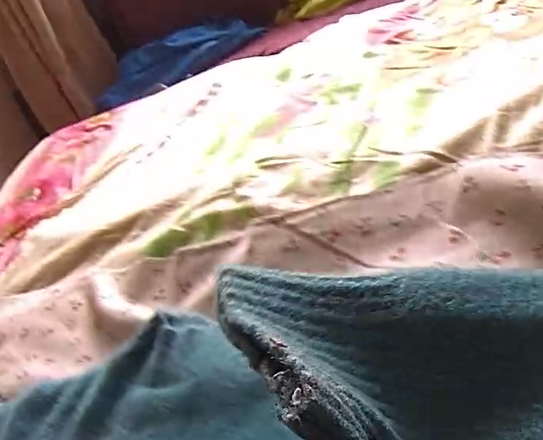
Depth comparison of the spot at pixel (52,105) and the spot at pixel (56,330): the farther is the spot at pixel (52,105).
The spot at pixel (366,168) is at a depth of 52.5 centimeters.
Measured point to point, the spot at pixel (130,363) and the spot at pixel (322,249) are 17.9 centimeters apart.
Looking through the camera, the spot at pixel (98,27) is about 225.5 centimeters away.
